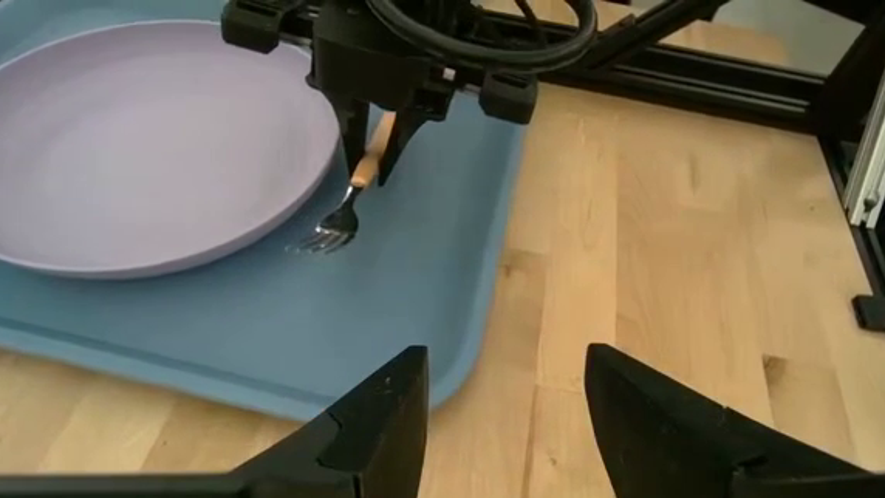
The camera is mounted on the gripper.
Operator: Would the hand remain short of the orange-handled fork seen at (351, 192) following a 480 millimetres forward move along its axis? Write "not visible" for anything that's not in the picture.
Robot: no
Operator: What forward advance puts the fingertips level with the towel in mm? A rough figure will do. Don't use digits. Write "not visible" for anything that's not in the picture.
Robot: not visible
